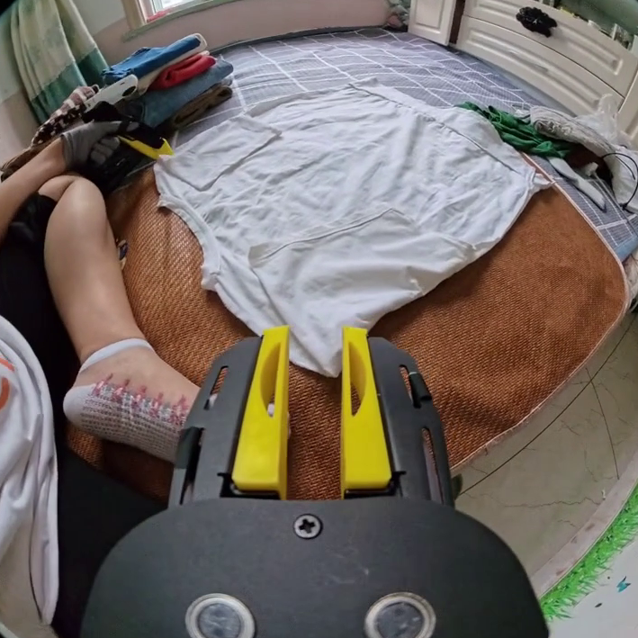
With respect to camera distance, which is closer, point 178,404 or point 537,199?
point 178,404

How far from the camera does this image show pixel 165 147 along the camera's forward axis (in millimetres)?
511

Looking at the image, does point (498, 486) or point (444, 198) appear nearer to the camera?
point (444, 198)

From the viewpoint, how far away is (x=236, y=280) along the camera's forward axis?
0.360m

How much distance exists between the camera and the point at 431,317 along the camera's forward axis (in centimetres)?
35.0

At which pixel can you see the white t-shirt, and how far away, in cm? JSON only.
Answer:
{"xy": [342, 192], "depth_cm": 45.3}

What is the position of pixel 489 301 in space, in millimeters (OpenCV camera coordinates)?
(278, -33, 357)

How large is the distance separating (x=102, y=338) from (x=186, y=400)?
0.205 m

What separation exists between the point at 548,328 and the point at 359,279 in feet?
1.171

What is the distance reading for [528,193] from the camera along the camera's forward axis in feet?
1.488

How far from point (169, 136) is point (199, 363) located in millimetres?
799

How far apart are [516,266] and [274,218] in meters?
0.464

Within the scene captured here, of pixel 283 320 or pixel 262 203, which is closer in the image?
pixel 283 320

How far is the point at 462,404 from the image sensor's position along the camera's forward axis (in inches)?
11.60

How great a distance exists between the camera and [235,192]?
468 millimetres

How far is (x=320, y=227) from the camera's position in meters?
0.414

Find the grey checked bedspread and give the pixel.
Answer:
(342, 57)

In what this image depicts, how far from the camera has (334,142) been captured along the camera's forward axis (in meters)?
0.534

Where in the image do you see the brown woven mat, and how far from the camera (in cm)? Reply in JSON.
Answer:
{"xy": [513, 301], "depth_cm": 35.8}

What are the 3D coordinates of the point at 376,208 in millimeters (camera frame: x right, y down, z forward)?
(103, -201, 427)
